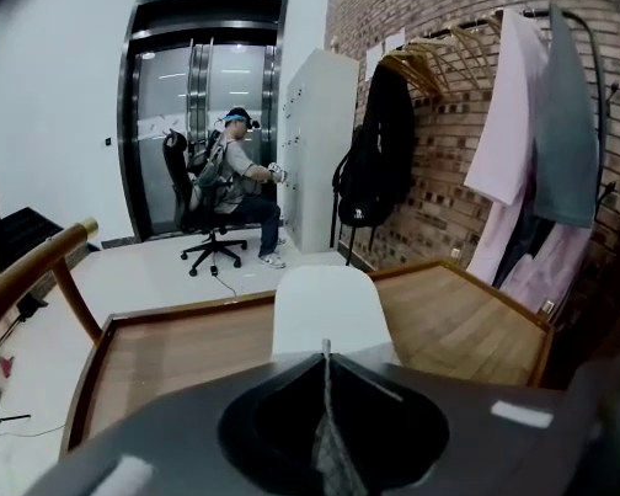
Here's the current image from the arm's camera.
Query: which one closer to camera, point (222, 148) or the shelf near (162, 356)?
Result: shelf near (162, 356)
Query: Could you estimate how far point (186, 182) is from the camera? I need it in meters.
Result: 1.385
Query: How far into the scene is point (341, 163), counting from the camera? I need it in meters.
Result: 1.139
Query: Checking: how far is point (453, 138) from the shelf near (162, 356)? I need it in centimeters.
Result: 127.6
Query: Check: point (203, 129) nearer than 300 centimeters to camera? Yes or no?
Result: Yes
